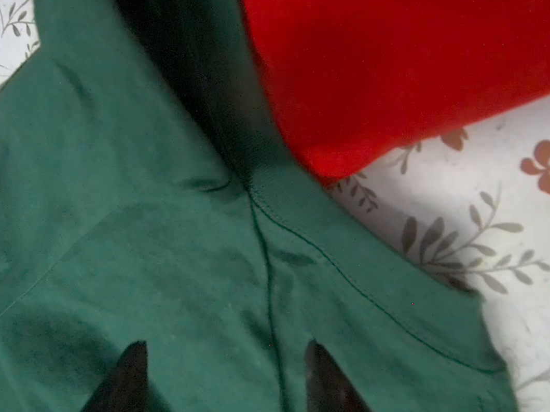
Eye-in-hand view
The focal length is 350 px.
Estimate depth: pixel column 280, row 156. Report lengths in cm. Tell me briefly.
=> Approximately 12.4 centimeters.
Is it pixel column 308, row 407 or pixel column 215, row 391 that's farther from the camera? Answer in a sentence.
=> Pixel column 215, row 391 is further.
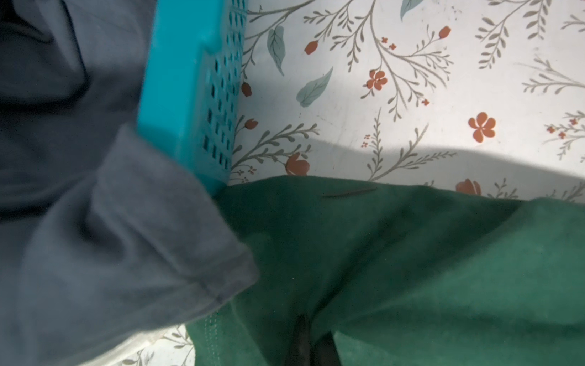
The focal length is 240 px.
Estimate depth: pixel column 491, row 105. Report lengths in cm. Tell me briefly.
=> Approximately 14.1 centimeters.
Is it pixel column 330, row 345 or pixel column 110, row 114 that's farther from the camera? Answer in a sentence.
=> Pixel column 110, row 114 is further.
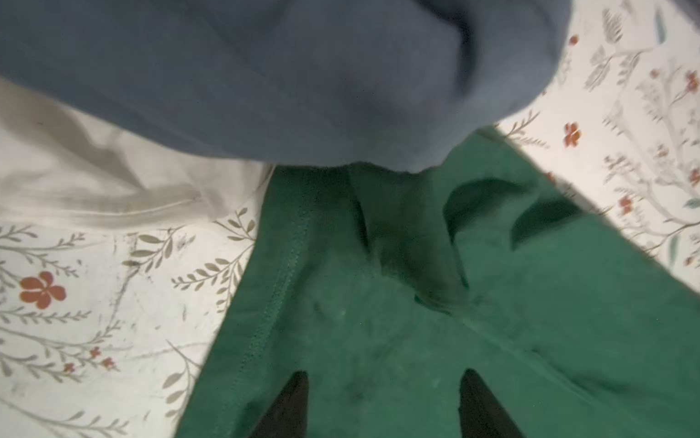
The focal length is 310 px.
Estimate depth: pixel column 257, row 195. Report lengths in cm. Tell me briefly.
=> Approximately 16.0 centimeters.
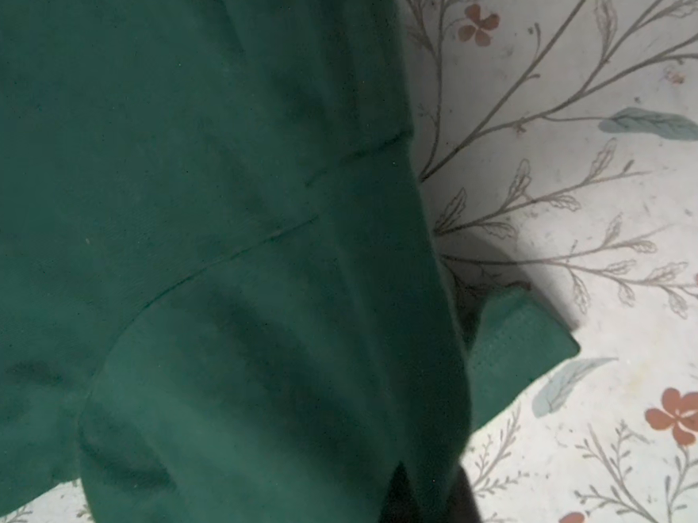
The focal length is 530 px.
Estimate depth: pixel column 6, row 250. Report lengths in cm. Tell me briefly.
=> Approximately 20.2 centimeters.
